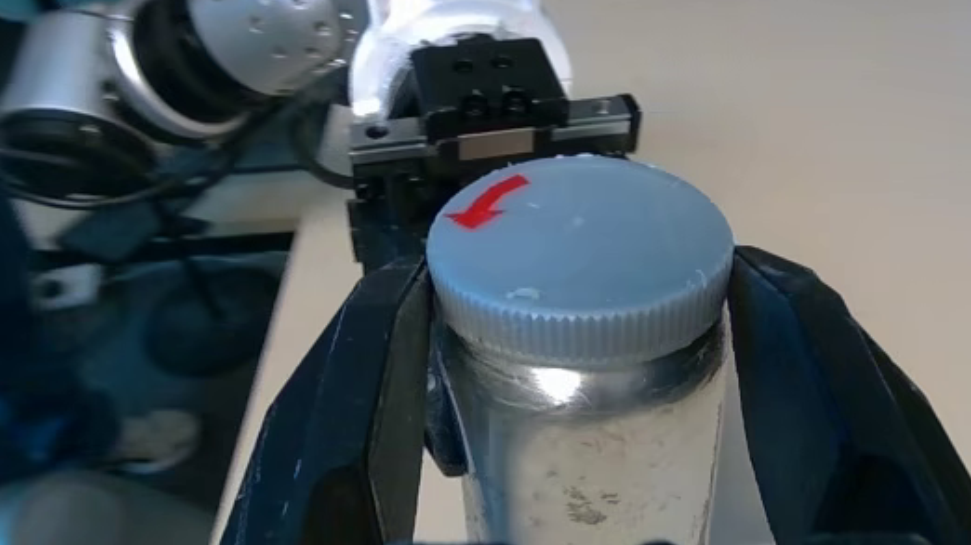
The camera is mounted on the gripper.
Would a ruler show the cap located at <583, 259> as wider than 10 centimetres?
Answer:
No
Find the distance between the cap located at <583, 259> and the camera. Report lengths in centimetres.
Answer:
11.7 centimetres
